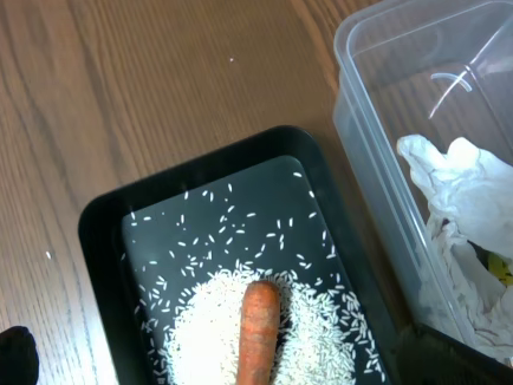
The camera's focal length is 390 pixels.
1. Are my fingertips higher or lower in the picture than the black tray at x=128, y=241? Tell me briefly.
In the picture, the fingertips appear lower than the black tray at x=128, y=241.
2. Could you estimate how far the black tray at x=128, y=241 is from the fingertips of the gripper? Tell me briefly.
Distance is 23.4 centimetres.
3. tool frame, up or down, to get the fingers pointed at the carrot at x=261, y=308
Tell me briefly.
The gripper should go down.
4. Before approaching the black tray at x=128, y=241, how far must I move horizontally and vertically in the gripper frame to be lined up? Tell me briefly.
It's 7.0 centimetres left and 9.1 centimetres down.
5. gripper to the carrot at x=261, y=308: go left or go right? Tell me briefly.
right
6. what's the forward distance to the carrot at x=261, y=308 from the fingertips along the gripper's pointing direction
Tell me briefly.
13.9 centimetres or so.
